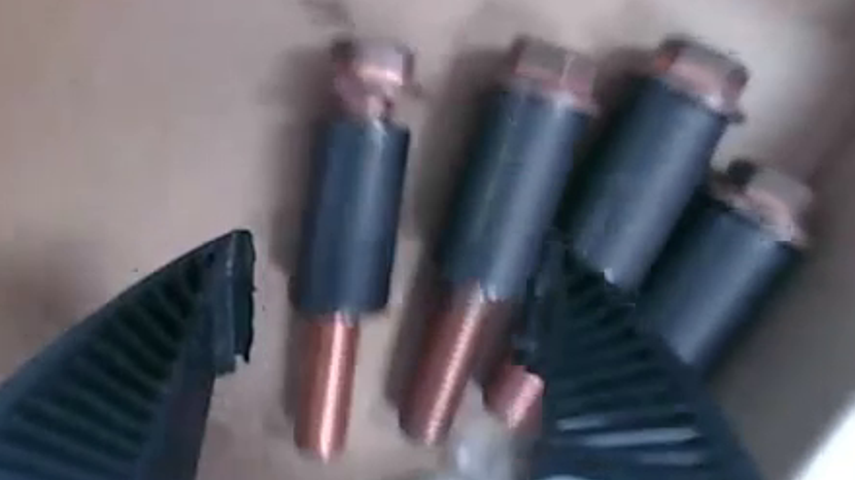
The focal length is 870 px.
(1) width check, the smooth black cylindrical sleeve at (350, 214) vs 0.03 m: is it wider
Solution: No
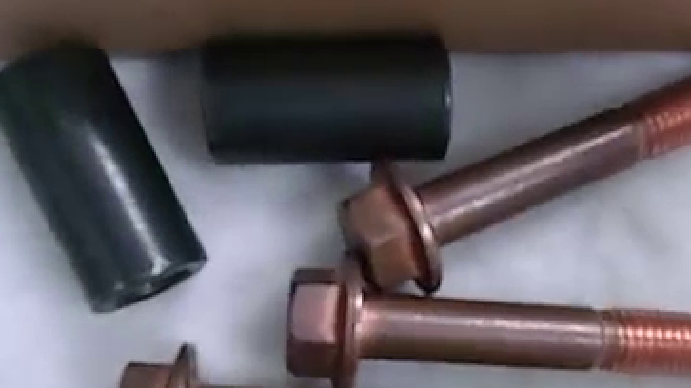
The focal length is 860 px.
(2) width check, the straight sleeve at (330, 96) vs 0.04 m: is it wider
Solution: No
